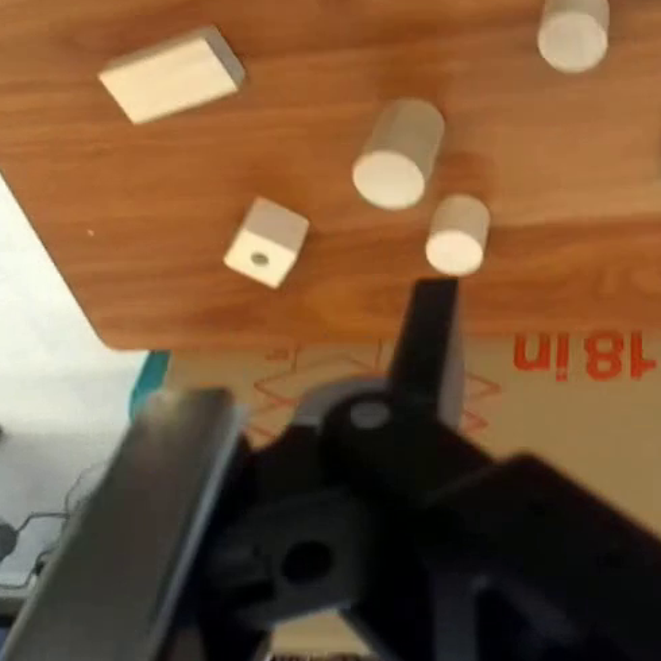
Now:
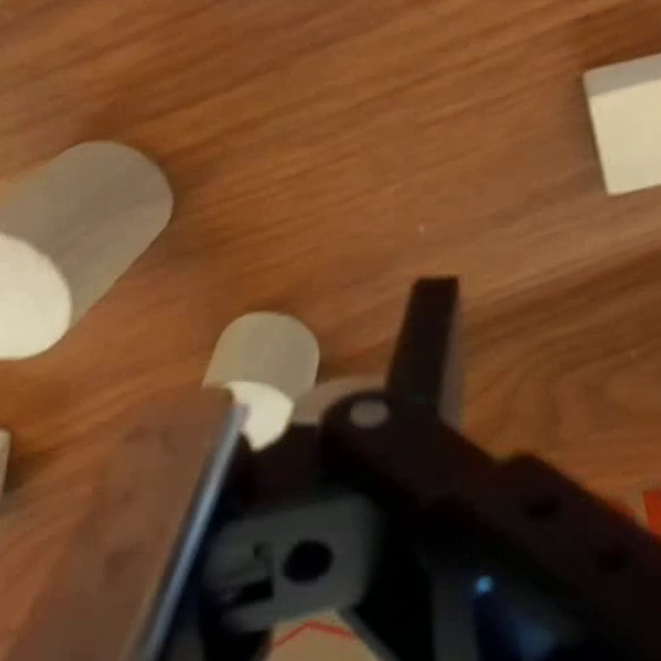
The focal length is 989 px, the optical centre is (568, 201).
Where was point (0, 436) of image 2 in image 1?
[305, 222]
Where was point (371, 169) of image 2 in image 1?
[550, 143]
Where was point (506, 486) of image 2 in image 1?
on the gripper
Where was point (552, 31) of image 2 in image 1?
out of view
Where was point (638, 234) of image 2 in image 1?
out of view
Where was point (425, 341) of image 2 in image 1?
on the gripper
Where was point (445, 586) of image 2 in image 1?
on the gripper
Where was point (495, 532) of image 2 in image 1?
on the gripper
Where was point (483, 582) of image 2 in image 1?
on the gripper
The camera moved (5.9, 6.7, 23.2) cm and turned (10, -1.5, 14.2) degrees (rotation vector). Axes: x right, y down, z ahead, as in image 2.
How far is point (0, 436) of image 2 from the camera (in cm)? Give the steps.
Same point in image 1: (305, 222)
Lens distortion: small
Corrected for the turn = (305, 222) rotated by (-10, 1.5, -14.2) degrees = (361, 457)
Disparity in x = 361 - 0 = 361 px
Pixels from centre = 361 - 568 = -207 px
Depth = (focal length × move right - pixels from centre × move ahead) / disparity = (989 × 5.9 - (-207) × 23.2) / 361 = (5835.1 - (-4802.4)) / 361 = 10637.5 / 361 = 29.5 cm
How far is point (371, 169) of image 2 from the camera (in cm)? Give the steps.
Same point in image 1: (550, 143)
Lens distortion: small
Corrected for the turn = (550, 143) rotated by (-10, 1.5, -14.2) degrees = (583, 317)
Disparity in x = 583 - 371 = 212 px
Pixels from centre = 583 - 568 = 15 px
Depth = (focal length × move right - pixels from centre × move ahead) / disparity = (989 × 5.9 - 15 × 23.2) / 212 = (5835.1 - 348) / 212 = 5487.1 / 212 = 25.9 cm
